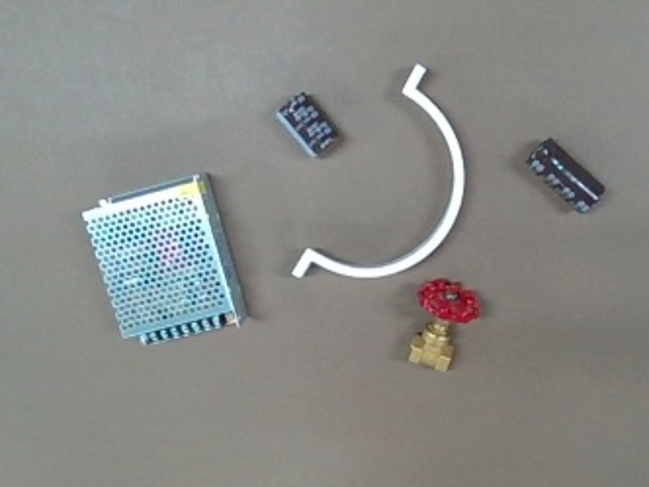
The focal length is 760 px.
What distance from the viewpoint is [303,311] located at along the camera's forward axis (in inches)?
25.87

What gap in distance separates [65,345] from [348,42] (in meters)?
0.362

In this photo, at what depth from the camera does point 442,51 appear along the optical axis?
610 mm

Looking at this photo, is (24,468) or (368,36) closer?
(368,36)

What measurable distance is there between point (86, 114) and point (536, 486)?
504 mm

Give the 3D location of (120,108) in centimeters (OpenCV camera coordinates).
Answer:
(-16.9, -11.3, 64.8)

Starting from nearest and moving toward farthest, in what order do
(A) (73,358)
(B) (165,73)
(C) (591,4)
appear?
(C) (591,4) → (B) (165,73) → (A) (73,358)

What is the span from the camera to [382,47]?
2.017 feet

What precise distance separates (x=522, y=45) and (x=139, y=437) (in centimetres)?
47.5

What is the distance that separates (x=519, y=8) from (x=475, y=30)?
0.038m

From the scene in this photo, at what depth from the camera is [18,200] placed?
2.201ft

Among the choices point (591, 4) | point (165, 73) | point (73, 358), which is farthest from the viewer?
point (73, 358)

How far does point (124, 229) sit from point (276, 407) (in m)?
0.202

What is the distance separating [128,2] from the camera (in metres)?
0.633

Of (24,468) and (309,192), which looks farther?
(24,468)

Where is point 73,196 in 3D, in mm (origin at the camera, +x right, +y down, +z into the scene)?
(-213, -40, 665)

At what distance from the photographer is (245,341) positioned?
0.667 metres

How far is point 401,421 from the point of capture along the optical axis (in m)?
0.662

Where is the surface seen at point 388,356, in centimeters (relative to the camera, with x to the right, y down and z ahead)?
(5.6, 9.8, 65.4)

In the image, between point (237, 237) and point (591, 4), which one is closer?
point (591, 4)

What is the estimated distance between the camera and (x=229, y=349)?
2.198ft

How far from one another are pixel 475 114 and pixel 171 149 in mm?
256

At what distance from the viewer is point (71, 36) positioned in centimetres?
64.3
